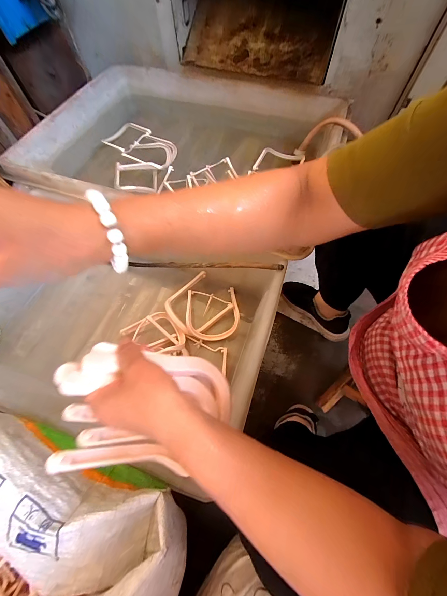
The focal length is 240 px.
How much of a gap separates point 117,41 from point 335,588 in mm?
1831

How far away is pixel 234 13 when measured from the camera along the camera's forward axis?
102.8 cm

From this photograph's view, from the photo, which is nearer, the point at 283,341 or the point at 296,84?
the point at 283,341

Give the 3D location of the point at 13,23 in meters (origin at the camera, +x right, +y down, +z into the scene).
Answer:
(-0.758, -0.994, 0.862)

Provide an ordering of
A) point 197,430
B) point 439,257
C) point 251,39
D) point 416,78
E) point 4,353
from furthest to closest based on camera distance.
point 251,39
point 416,78
point 4,353
point 197,430
point 439,257

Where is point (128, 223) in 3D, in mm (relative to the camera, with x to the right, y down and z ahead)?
(-74, -58, 184)

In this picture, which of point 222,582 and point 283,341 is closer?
point 222,582

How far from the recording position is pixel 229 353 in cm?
78.4

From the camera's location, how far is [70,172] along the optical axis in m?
1.01

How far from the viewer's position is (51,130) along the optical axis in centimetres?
93.7

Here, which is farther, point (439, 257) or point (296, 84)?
point (296, 84)

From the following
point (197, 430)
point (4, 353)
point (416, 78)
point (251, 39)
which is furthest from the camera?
point (251, 39)

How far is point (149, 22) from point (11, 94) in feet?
2.17

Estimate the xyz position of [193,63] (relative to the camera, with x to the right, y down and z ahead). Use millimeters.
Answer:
(-140, -1088, 1108)

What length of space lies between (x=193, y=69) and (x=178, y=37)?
141mm

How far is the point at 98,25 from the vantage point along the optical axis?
1.11m

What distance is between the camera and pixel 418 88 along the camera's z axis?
0.82 metres

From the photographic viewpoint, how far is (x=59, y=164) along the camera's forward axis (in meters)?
0.97

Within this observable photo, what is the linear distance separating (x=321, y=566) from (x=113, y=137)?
136.2 cm

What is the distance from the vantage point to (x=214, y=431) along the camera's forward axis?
0.22m

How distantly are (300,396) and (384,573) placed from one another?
1.807ft

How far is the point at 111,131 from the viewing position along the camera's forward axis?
1.13 metres

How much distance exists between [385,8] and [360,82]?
7.19 inches
